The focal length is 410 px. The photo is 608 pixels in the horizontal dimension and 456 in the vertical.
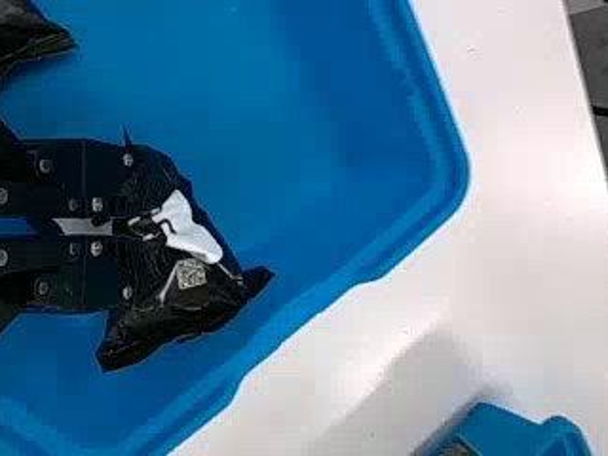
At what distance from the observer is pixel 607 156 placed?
1527mm

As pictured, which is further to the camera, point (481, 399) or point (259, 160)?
point (481, 399)

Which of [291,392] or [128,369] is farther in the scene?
[291,392]

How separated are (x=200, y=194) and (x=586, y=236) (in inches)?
14.15

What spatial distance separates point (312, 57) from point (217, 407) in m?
0.187

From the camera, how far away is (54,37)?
6.94 inches

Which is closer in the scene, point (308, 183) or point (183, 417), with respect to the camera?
point (183, 417)

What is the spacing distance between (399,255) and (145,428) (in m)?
0.141

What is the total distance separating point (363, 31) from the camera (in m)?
0.189

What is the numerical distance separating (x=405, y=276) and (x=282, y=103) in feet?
0.516

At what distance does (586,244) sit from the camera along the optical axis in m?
0.386

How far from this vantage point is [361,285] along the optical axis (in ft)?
0.970

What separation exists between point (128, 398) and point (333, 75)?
0.639 feet

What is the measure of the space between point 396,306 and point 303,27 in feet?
0.670

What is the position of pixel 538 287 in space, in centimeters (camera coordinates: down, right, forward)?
(5.5, 21.5, 37.2)

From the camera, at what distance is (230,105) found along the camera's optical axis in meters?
0.230

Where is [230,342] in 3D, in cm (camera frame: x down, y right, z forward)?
(5.6, -3.5, 19.9)

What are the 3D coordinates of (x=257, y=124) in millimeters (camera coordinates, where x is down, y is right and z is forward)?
(-60, -27, 238)

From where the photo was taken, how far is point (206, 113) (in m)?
0.226

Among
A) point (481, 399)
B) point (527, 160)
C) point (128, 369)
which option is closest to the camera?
point (128, 369)

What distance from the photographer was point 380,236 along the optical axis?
8.19 inches

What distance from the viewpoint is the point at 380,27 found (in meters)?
0.182

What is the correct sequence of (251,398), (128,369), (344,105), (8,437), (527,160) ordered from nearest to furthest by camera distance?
(8,437) → (128,369) → (344,105) → (251,398) → (527,160)
